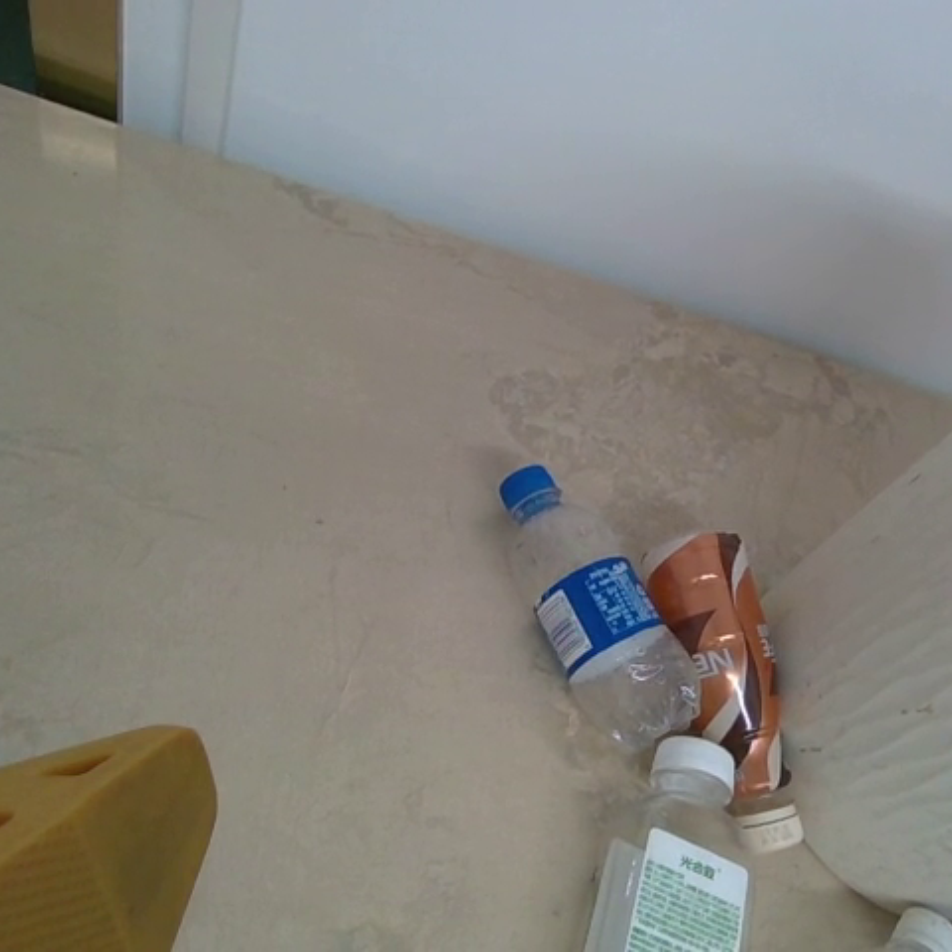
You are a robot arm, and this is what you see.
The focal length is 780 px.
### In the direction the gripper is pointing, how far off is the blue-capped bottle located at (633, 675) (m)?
Roughly 0.217 metres.

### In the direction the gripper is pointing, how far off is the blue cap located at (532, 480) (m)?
Roughly 0.309 metres.

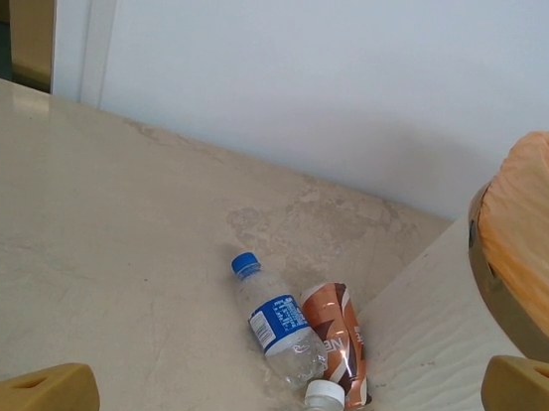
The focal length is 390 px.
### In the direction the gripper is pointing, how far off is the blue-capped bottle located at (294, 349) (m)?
Roughly 0.229 metres.

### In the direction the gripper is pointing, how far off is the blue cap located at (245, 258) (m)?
Roughly 0.323 metres.

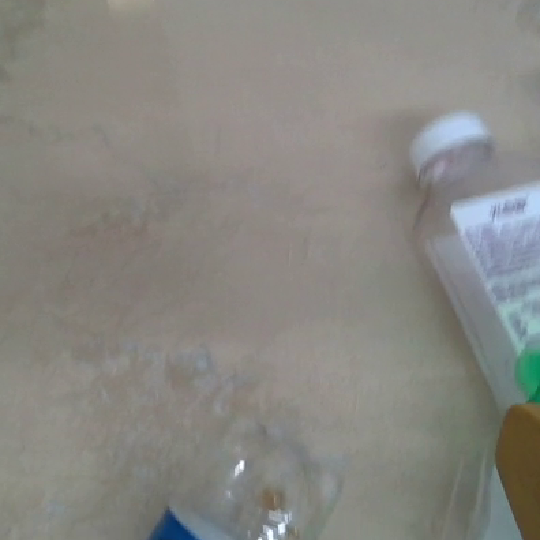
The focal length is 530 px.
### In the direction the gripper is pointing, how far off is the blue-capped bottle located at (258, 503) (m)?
Roughly 0.092 metres.

